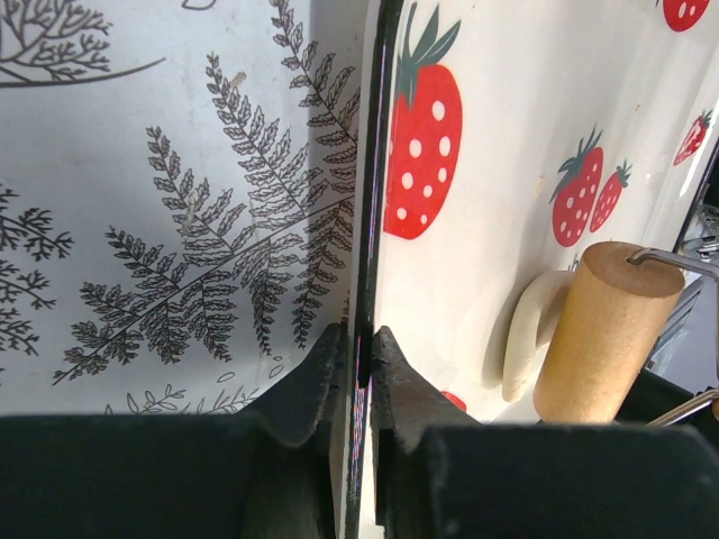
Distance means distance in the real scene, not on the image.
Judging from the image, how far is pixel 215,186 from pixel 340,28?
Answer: Roughly 0.05 m.
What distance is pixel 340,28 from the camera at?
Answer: It's about 0.11 m away.
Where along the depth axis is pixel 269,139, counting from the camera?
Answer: Close to 0.11 m.
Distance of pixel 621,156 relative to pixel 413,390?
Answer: ~0.22 m
